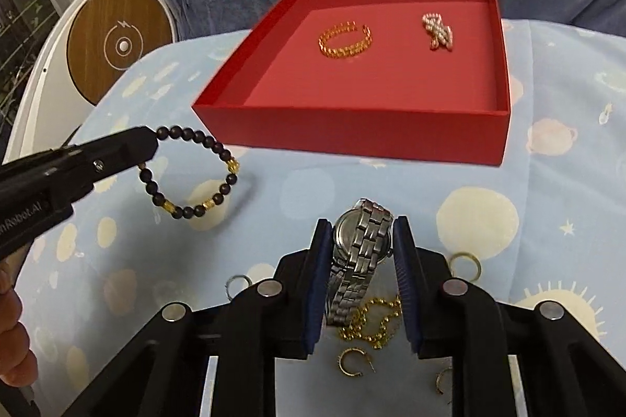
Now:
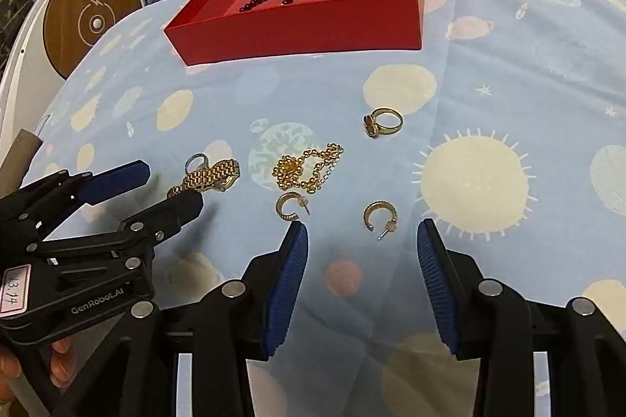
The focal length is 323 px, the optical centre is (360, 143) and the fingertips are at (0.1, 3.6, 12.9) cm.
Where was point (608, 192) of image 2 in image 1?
out of view
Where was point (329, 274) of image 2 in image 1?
out of view
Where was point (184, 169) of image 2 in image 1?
[225, 290]
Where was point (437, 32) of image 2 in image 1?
[516, 141]
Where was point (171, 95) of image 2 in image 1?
[203, 183]
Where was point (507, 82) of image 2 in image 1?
[590, 217]
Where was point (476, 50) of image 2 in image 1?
[560, 172]
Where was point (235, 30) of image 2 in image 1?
[279, 121]
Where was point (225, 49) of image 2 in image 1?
[266, 137]
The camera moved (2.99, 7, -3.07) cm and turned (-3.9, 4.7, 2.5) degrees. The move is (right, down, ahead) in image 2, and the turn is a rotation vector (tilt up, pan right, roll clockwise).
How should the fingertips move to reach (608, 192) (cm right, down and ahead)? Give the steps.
Same point in image 1: out of view, so can't triangulate
Estimated depth ≈ 14.3 cm
Right of the camera ≈ 14.2 cm
Down from the camera ≈ 2.8 cm
Offset = (right, down, depth) - fingertips = (14.2, 2.8, 14.3) - (0.1, 3.6, 12.9) = (14.1, -0.8, 1.4) cm
Between the fingers? no
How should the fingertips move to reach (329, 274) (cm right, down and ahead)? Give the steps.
Same point in image 1: out of view, so can't triangulate
Estimated depth ≈ 15.3 cm
Right of the camera ≈ -1.6 cm
Down from the camera ≈ 6.6 cm
Offset = (right, down, depth) - fingertips = (-1.6, 6.6, 15.3) - (0.1, 3.6, 12.9) = (-1.7, 3.0, 2.4) cm
Between the fingers? no
